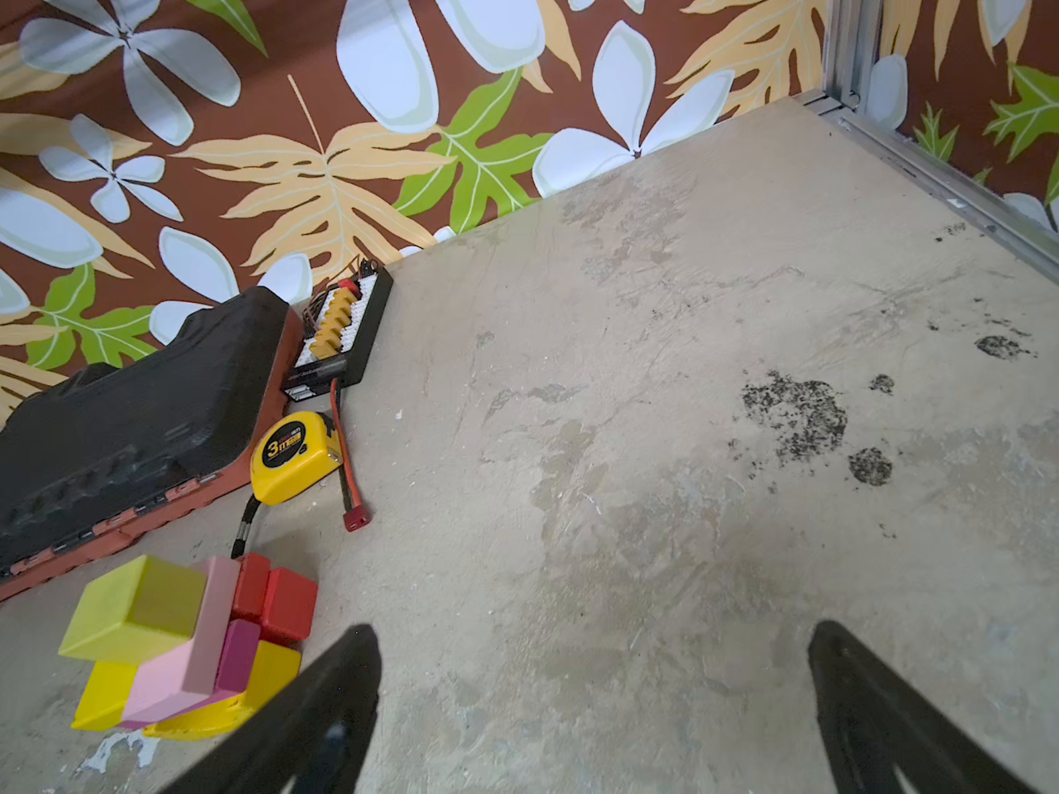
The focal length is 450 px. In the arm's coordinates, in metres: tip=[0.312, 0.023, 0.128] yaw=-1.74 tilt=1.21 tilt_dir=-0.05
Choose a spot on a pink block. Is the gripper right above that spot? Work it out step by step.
Pink block: at (175, 679)
Spot straight below the gripper: (678, 726)
Gap right in the image ≈ -0.204 m
Gap up in the image ≈ 0.018 m
Image right, in the arm's axes = (cos(yaw), sin(yaw)) = (cos(-1.74), sin(-1.74)) = (-0.168, -0.986)
Image up, in the arm's axes = (-sin(yaw), cos(yaw)) = (0.986, -0.168)
Move = gap right × image right + gap up × image up = -0.204 × (-0.168, -0.986) + 0.018 × (0.986, -0.168) = (0.052, 0.198) m
Target = tip + move = (0.312, 0.023) + (0.052, 0.198) = (0.364, 0.221) m
Length of the move = √(0.052² + 0.198²) = 0.205 m
Lined up (within 0.02 m)? 0.205 ≥ 0.02, so no
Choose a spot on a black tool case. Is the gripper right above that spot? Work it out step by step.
Black tool case: at (122, 434)
Spot straight below the gripper: (678, 726)
Gap right in the image ≈ -0.376 m
Gap up in the image ≈ 0.176 m
Image right, in the arm's axes = (cos(yaw), sin(yaw)) = (cos(-1.74), sin(-1.74)) = (-0.168, -0.986)
Image up, in the arm's axes = (-sin(yaw), cos(yaw)) = (0.986, -0.168)
Move = gap right × image right + gap up × image up = -0.376 × (-0.168, -0.986) + 0.176 × (0.986, -0.168) = (0.237, 0.341) m
Target = tip + move = (0.312, 0.023) + (0.237, 0.341) = (0.549, 0.364) m
Length of the move = √(0.237² + 0.341²) = 0.415 m
Lined up (within 0.02 m)? 0.415 ≥ 0.02, so no
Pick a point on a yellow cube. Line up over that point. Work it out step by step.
Yellow cube: at (136, 613)
Spot straight below the gripper: (678, 726)
Gap right in the image ≈ -0.205 m
Gap up in the image ≈ 0.035 m
Image right, in the arm's axes = (cos(yaw), sin(yaw)) = (cos(-1.74), sin(-1.74)) = (-0.168, -0.986)
Image up, in the arm's axes = (-sin(yaw), cos(yaw)) = (0.986, -0.168)
Move = gap right × image right + gap up × image up = -0.205 × (-0.168, -0.986) + 0.035 × (0.986, -0.168) = (0.069, 0.196) m
Target = tip + move = (0.312, 0.023) + (0.069, 0.196) = (0.381, 0.219) m
Length of the move = √(0.069² + 0.196²) = 0.208 m
Lined up to begin with (within 0.02 m)? 0.208 ≥ 0.02, so no
